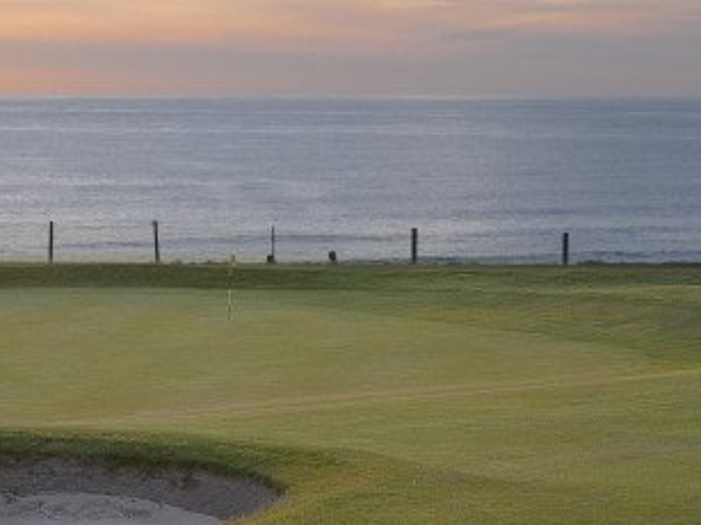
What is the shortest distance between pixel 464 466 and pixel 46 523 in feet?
15.7

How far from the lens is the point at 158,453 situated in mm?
15595

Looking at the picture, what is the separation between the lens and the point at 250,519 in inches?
517

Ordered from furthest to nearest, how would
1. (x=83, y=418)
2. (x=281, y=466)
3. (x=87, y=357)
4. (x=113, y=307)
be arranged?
(x=113, y=307), (x=87, y=357), (x=83, y=418), (x=281, y=466)

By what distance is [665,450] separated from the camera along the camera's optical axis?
610 inches

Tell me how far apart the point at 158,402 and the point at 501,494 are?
28.2 feet

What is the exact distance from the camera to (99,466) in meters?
15.6

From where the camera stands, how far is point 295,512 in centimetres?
1295

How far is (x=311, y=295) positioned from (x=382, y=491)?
66.7 feet

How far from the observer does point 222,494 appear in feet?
48.9

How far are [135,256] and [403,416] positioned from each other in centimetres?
4713

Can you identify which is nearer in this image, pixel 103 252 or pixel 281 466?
pixel 281 466

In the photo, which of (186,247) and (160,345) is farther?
(186,247)

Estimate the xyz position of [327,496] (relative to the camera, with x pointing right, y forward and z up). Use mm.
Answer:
(-252, 13483, -2381)

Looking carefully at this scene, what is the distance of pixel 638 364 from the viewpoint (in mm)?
24305

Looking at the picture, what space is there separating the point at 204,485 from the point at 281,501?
59.5 inches

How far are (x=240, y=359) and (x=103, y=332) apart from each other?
386cm

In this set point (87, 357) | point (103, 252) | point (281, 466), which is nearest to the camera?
point (281, 466)

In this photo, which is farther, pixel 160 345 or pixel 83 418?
pixel 160 345

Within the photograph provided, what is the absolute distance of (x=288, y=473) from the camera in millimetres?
14784

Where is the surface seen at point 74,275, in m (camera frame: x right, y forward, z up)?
(-7.40, 34.50, -0.36)

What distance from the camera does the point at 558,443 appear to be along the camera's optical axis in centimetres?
1613

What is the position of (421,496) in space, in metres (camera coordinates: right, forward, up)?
(0.68, 13.32, -2.33)
